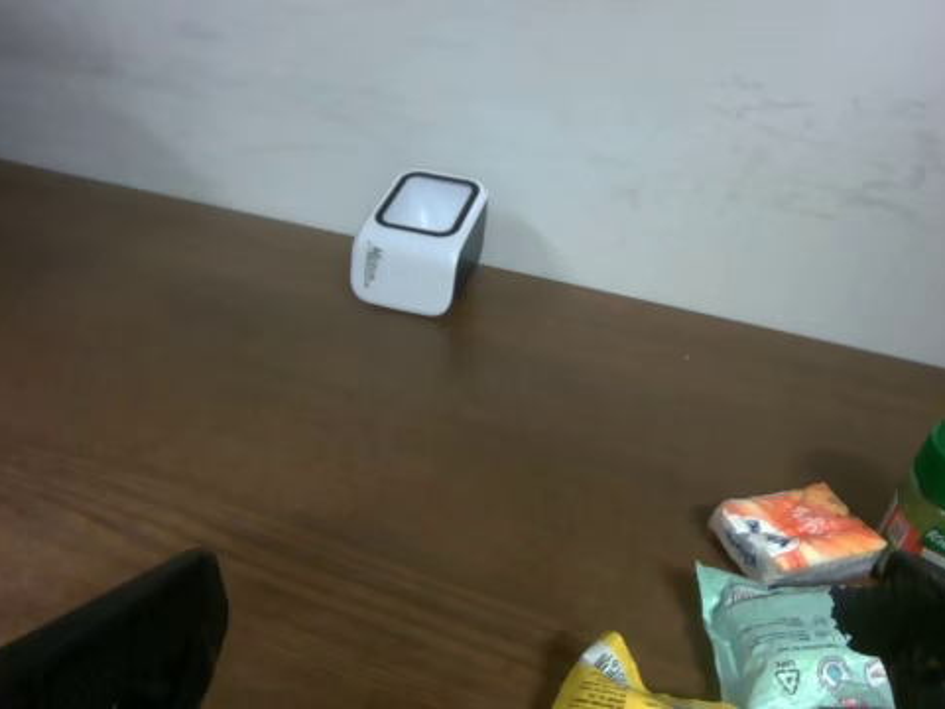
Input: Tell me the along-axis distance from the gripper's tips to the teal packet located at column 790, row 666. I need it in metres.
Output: It's 0.102m.
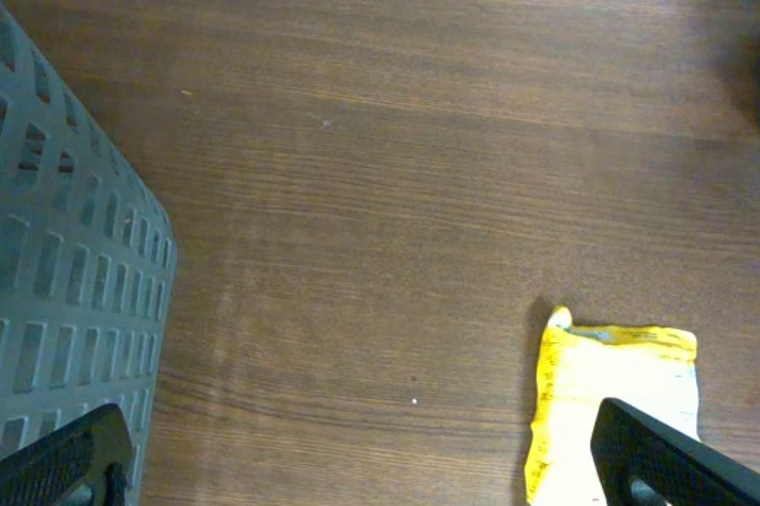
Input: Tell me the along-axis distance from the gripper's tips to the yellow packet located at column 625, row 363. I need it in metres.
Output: It's 0.206m.
